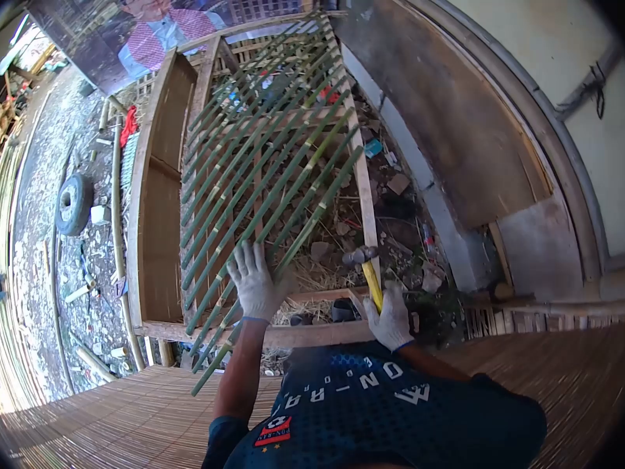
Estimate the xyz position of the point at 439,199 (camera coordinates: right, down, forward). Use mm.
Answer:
(686, -184, 1154)

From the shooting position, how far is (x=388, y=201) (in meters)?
1.414

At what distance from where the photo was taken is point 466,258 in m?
1.094

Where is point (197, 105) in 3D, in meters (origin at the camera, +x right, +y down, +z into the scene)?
(-0.389, -0.440, 0.668)

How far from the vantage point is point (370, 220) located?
57.8cm

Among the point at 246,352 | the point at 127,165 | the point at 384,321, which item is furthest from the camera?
the point at 127,165

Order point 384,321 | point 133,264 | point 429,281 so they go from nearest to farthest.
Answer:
point 384,321 < point 133,264 < point 429,281

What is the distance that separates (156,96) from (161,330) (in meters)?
0.861

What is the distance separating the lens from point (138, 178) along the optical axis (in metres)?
0.640

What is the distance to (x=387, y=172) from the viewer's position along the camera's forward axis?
4.653 feet

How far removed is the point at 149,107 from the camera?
0.676 metres

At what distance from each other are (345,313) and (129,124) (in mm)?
2365

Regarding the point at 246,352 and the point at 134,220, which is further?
the point at 134,220

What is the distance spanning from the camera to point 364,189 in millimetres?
590

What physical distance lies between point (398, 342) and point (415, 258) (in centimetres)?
94.8

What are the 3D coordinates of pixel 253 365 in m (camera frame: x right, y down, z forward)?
(-0.117, 0.267, 0.425)

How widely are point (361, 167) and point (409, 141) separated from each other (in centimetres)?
82.3

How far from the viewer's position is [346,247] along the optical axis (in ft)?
4.453

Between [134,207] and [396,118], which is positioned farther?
[396,118]

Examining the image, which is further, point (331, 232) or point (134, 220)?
point (331, 232)

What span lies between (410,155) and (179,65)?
1.358 m

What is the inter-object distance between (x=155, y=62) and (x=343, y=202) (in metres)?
1.746

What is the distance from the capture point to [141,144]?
0.668m
